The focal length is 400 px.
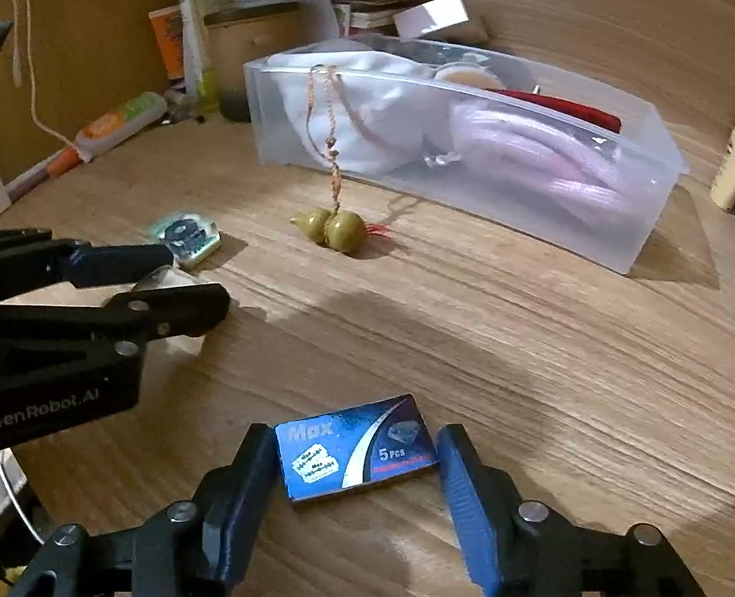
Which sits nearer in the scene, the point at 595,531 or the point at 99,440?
the point at 595,531

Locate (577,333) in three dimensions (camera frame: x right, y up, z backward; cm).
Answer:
(9.4, -1.4, -16.1)

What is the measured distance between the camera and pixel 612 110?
25.1 centimetres

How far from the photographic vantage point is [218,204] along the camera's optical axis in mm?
236

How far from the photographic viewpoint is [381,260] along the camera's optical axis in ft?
0.634

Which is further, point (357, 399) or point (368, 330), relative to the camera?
point (368, 330)

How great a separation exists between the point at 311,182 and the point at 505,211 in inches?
4.83

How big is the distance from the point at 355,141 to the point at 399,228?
0.211 ft

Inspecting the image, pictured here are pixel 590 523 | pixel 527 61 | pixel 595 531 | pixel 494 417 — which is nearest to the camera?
pixel 595 531

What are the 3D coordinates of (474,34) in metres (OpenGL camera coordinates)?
(0.107, 0.265, -0.327)

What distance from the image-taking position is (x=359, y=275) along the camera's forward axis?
0.185 meters

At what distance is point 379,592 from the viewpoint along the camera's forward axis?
0.090 metres

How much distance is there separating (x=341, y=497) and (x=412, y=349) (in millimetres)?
64

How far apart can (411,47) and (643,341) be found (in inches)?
11.84

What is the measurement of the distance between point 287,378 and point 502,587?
10.6 centimetres

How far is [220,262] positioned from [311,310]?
61 millimetres

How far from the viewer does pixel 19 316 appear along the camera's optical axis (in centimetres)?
8.3

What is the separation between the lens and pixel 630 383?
5.54 inches

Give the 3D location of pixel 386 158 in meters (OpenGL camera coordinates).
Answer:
(0.012, 0.084, -0.229)

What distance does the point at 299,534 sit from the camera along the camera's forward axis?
103mm

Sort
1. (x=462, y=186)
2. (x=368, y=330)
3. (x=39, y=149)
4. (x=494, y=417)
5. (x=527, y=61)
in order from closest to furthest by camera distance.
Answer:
1. (x=494, y=417)
2. (x=368, y=330)
3. (x=462, y=186)
4. (x=527, y=61)
5. (x=39, y=149)

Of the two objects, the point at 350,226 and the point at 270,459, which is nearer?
the point at 270,459

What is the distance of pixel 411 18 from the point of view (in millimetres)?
317
